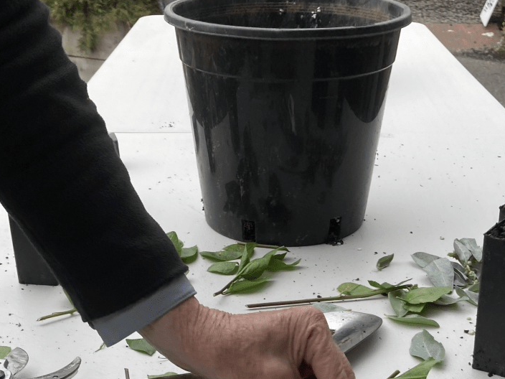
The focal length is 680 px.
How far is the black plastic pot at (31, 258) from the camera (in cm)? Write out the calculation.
Endpoints: (8, 216), (58, 284)
Actual span ≈ 10.9 cm
Span in pixels = √((58 - 8)² + (284 - 216)²) = 84 px
Distance = focal length · actual span / span in pixels = 680 · 10.9 / 84 = 88.2 cm
